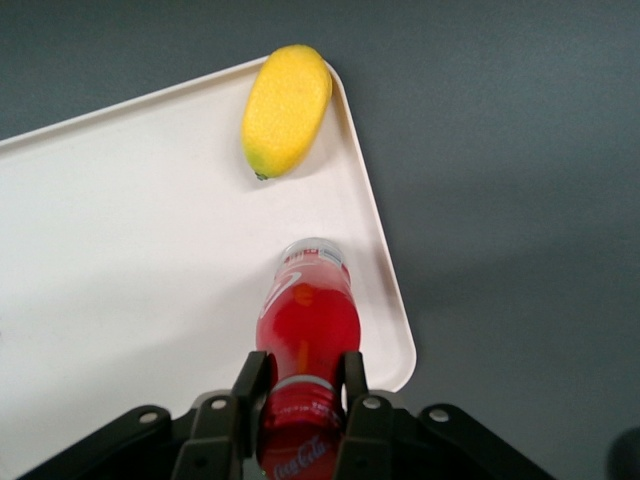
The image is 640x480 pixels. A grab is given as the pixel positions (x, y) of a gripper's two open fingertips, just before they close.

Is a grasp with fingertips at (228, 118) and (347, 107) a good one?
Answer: Yes

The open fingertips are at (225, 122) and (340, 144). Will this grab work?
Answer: Yes

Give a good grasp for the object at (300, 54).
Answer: [[237, 99], [333, 139]]

